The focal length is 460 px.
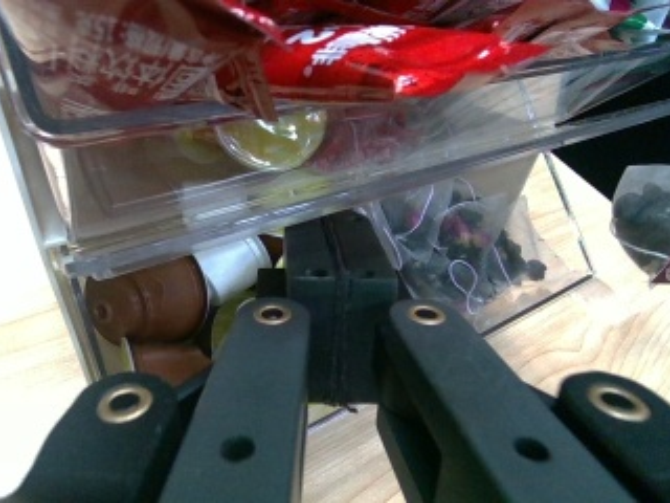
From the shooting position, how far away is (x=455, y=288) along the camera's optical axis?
0.265m

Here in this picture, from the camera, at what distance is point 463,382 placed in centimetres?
6.3

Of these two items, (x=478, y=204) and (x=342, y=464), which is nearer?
(x=342, y=464)

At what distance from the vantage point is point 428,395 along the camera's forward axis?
6.3cm

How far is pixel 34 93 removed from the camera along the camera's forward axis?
0.060 meters

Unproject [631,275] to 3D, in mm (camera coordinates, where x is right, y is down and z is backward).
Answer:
(249, 20, -406)

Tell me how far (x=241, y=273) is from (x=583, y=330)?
275 millimetres

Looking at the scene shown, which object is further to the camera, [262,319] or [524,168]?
[524,168]

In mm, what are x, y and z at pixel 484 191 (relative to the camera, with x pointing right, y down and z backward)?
(91, -37, -290)

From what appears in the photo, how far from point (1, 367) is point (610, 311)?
1.362 ft

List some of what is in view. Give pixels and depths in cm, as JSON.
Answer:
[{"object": "pyramid tea bag", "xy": [662, 214], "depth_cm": 19.2}]

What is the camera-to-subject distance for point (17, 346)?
0.229 m

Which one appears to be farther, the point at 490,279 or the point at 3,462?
the point at 490,279

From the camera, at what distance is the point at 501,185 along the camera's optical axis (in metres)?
0.290

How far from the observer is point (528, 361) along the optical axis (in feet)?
1.047

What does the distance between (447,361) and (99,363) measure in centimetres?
11.7

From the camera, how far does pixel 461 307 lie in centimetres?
26.0

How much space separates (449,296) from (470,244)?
3.6cm
